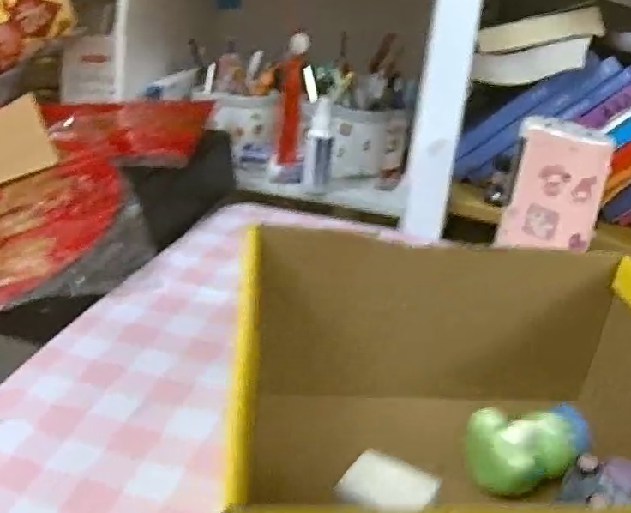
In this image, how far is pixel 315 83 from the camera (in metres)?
0.830

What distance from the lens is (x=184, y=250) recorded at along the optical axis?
598 mm

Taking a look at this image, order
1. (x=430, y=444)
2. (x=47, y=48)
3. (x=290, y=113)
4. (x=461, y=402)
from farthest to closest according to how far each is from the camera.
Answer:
(x=47, y=48) → (x=290, y=113) → (x=461, y=402) → (x=430, y=444)

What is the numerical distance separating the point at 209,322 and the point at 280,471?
0.549ft

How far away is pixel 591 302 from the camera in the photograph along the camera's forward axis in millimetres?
386

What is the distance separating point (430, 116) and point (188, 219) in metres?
0.265

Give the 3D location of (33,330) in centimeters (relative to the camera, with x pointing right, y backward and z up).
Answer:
(-23.1, -48.6, -5.1)

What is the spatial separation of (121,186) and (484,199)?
0.381 m

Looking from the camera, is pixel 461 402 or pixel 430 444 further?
pixel 461 402

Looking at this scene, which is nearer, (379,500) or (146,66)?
(379,500)

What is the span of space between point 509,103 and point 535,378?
15.01 inches

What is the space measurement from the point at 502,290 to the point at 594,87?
392mm

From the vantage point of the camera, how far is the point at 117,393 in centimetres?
39.6

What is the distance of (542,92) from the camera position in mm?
671

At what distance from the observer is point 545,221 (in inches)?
20.41

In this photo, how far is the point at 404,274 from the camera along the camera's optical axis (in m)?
0.374

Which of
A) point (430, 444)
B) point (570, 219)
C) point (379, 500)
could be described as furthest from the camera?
point (570, 219)

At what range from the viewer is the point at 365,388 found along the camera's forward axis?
40.9 centimetres

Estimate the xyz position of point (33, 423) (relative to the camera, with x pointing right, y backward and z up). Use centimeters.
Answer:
(-17.8, -36.3, -9.6)

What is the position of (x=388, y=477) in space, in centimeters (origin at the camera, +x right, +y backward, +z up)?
(3.2, -27.1, -9.8)

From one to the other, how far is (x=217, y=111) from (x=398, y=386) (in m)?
0.498

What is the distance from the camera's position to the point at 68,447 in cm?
34.5
